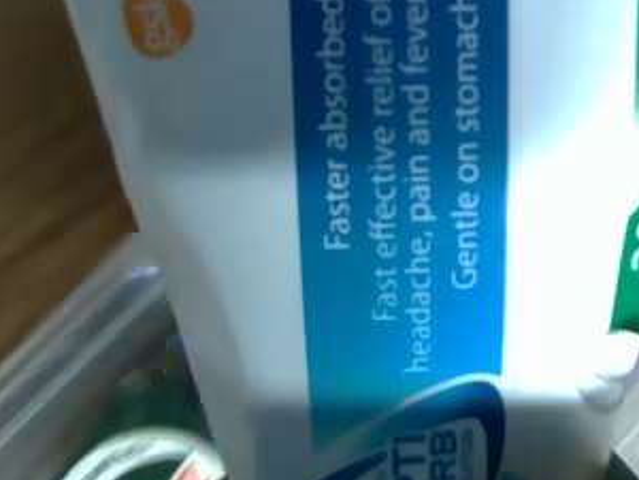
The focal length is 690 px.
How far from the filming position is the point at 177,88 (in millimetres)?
55

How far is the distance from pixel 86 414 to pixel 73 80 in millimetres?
120

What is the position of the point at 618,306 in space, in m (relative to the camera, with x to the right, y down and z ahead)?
(0.025, 0.006, 0.056)

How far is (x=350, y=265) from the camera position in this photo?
2.23 inches

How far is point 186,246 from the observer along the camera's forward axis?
5.9cm

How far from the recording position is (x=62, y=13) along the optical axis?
0.264 m

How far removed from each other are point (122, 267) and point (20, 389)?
0.054 metres

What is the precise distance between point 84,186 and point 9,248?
0.110 ft

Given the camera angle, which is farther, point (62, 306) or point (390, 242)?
point (62, 306)

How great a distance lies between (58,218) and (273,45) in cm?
22.6

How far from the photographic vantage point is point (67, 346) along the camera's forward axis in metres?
0.258

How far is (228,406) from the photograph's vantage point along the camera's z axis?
0.064 m

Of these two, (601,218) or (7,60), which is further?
(7,60)

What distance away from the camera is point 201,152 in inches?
2.21

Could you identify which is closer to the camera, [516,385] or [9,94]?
[516,385]

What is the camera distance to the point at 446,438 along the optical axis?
60 mm

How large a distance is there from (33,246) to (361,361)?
22.7cm

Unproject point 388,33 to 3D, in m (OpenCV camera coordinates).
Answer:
(0.005, -0.015, 0.051)

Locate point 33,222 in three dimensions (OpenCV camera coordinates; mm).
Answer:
(-101, -6, 261)

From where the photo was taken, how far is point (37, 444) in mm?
257

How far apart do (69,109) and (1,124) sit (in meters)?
0.024
